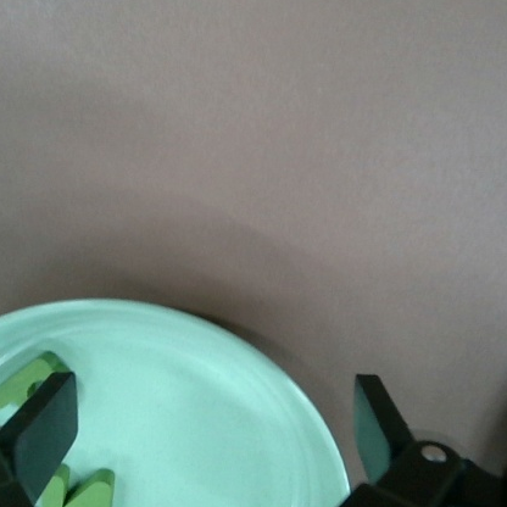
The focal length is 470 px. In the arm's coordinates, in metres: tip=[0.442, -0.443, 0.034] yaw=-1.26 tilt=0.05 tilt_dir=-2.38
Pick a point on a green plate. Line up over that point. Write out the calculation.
Green plate: pixel (199, 424)
Going straight down, the gripper lands at: (218, 360)
Error right in the picture: about -0.009 m
Error up in the picture: about -0.032 m
Picture right, in the arm's axes = (cos(yaw), sin(yaw)) = (cos(-1.26), sin(-1.26)) = (0.306, -0.952)
Picture up, in the arm's axes = (-sin(yaw), cos(yaw)) = (0.952, 0.306)
Move = error right * picture right + error up * picture up = -0.009 * (0.306, -0.952) + (-0.032) * (0.952, 0.306) = (-0.033, -0.001) m
Goal = tip + move = (0.442, -0.443) + (-0.033, -0.001) = (0.409, -0.444) m
Length of the move = sqrt((-0.033)^2 + (-0.001)^2) = 0.033 m
Already lined up (within 0.02 m)? 0.033 >= 0.02, so no
